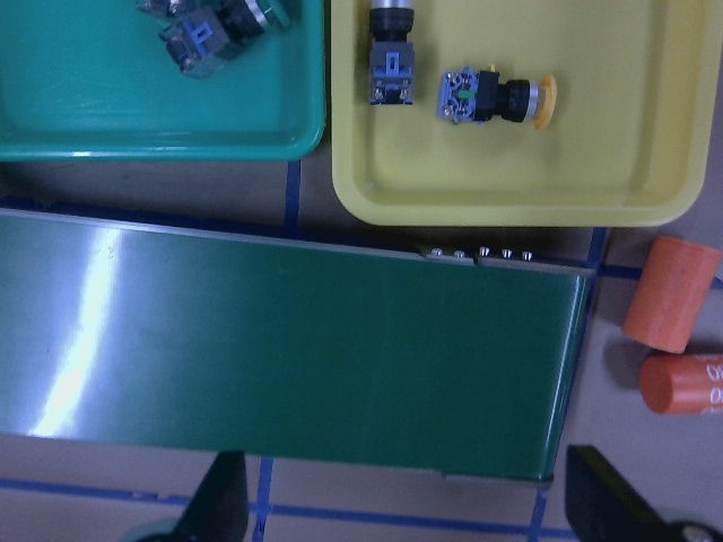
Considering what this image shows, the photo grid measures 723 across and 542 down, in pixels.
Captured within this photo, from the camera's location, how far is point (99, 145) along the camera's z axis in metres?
0.361

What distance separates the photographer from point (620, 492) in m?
0.117

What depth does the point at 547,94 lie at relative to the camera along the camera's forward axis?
357mm

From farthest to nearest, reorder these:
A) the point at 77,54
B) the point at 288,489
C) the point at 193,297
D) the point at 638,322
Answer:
the point at 288,489 > the point at 638,322 > the point at 77,54 > the point at 193,297

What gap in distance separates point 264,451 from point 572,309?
22.7cm

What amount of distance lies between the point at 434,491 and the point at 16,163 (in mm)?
418

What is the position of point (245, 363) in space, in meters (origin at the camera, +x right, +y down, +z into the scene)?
(-0.078, 0.061, 0.346)

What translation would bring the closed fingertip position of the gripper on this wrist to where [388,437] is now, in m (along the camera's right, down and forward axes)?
(0.005, 0.056, 0.199)

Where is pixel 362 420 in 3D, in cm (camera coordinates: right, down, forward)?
(-0.1, 10.1, 35.6)

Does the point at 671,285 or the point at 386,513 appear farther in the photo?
the point at 386,513

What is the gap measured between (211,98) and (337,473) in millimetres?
313

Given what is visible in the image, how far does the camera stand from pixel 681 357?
1.359ft

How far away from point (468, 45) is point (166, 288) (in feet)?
0.874

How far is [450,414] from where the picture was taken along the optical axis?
1.174 ft

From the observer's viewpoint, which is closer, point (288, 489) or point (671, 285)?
point (671, 285)

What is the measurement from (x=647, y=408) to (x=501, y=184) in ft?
0.758

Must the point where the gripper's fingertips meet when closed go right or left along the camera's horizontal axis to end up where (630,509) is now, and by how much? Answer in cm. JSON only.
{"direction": "right", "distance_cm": 4.5}

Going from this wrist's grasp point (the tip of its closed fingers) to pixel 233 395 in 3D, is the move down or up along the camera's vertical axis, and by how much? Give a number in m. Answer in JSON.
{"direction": "down", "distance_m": 0.025}

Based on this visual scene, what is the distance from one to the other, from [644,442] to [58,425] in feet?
1.498

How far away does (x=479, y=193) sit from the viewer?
391mm

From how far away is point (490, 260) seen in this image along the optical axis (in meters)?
0.337

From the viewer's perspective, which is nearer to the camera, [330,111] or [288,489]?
[330,111]

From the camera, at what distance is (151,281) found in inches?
13.16

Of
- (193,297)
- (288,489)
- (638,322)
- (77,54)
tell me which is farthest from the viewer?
(288,489)

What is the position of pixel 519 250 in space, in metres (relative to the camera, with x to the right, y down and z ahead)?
(0.120, -0.016, 0.406)

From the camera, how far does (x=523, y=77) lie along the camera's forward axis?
0.378 m

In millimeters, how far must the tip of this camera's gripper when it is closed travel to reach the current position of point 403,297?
186
